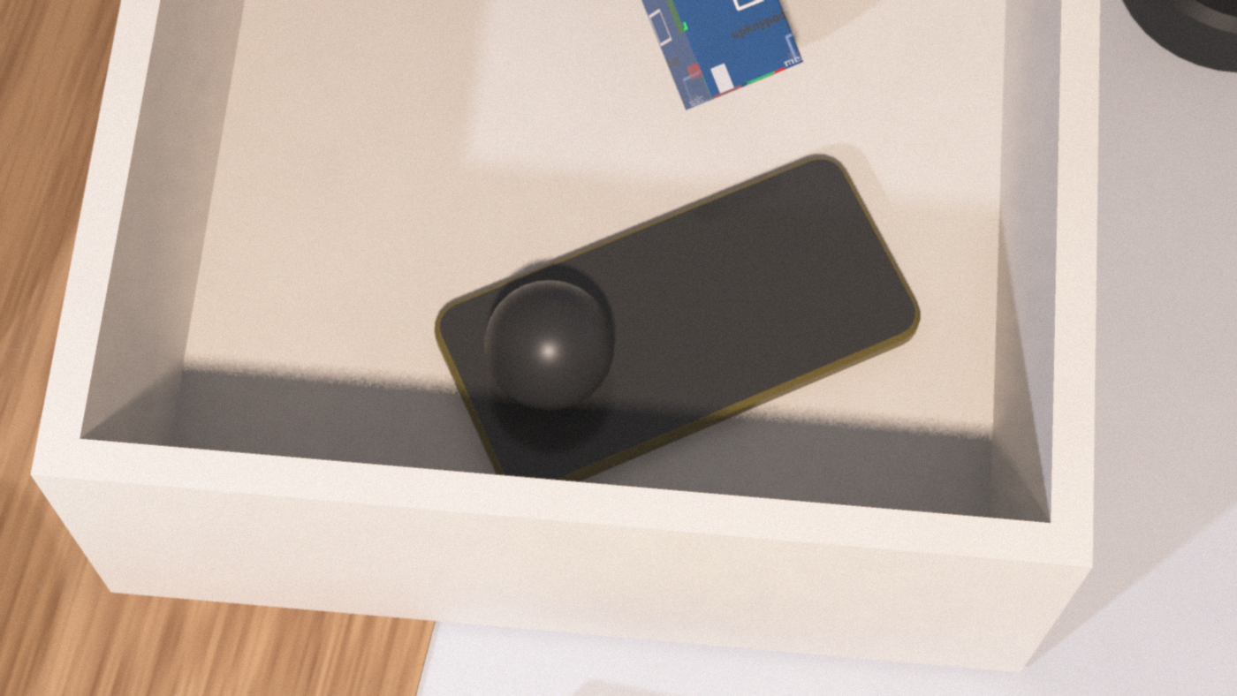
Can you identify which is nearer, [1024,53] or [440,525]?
[440,525]

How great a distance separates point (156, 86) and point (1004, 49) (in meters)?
0.310

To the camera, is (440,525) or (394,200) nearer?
(440,525)

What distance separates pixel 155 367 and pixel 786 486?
212 millimetres

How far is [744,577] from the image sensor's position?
0.699m

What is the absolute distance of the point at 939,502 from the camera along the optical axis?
79.0 centimetres

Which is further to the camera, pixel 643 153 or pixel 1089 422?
pixel 643 153

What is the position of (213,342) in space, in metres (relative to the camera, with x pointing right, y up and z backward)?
(-0.139, 0.002, -0.809)

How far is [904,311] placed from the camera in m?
0.807

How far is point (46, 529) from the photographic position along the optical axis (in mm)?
786

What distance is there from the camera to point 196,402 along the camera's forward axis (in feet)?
2.627

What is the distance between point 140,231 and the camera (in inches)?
28.57

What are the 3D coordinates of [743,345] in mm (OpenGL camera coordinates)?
(42, 1, -802)

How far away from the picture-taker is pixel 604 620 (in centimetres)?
75.7

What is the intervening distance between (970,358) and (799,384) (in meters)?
0.061

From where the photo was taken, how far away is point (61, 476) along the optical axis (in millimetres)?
667

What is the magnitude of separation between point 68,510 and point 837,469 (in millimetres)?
255
